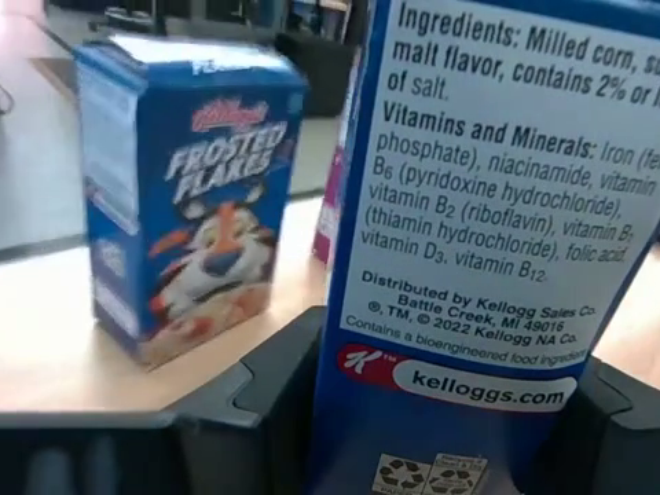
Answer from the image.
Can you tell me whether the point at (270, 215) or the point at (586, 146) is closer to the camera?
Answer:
the point at (586, 146)
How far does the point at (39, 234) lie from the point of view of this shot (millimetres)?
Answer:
1706mm
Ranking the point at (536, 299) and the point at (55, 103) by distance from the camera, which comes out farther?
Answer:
the point at (55, 103)
